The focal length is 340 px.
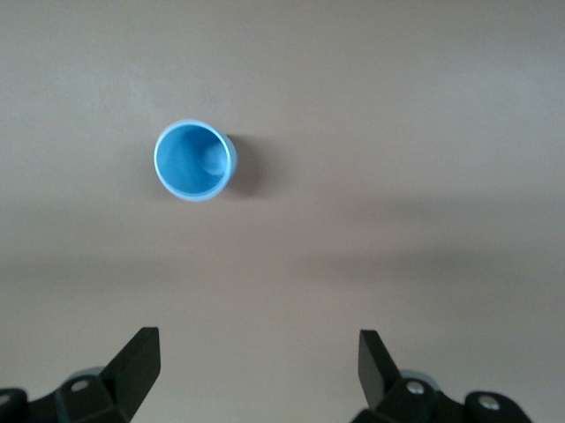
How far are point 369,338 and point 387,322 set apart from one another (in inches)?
15.11

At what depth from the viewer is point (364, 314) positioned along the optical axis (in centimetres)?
48.5

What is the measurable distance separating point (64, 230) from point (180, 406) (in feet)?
1.04

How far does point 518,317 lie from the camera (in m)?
0.48

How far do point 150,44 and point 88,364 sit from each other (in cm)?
47.1

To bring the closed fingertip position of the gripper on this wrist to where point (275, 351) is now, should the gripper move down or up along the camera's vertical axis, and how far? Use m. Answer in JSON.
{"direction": "down", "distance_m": 0.144}

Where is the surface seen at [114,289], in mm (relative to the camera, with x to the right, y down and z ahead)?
(-246, 111, 489)

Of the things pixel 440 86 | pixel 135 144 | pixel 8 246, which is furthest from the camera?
pixel 8 246

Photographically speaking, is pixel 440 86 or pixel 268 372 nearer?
pixel 440 86

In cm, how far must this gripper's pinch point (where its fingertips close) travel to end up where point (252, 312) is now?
33.8

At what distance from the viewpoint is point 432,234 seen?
458 millimetres

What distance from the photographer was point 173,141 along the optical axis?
37.5 centimetres

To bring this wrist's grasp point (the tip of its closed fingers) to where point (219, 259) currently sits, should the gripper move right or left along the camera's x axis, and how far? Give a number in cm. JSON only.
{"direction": "left", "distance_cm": 8.0}

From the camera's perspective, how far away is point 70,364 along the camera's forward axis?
0.52m

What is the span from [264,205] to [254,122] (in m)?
0.11

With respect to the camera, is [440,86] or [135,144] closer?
[440,86]

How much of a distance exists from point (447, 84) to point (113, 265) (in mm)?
505

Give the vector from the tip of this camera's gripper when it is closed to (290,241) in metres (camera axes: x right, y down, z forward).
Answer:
(0.018, -0.020, 0.303)

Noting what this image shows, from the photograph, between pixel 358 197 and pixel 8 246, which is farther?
pixel 8 246

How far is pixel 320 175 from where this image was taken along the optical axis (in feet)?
1.47

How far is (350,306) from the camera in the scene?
0.48m

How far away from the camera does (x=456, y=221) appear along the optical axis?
0.45 meters

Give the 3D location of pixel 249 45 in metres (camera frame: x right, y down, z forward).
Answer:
(-0.043, -0.206, 0.416)

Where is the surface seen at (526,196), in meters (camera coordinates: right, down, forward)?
(0.317, -0.021, 0.444)

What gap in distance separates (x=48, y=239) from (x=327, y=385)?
18.02 inches

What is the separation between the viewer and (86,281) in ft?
1.60

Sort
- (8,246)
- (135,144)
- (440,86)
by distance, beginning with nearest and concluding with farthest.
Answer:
(440,86)
(135,144)
(8,246)
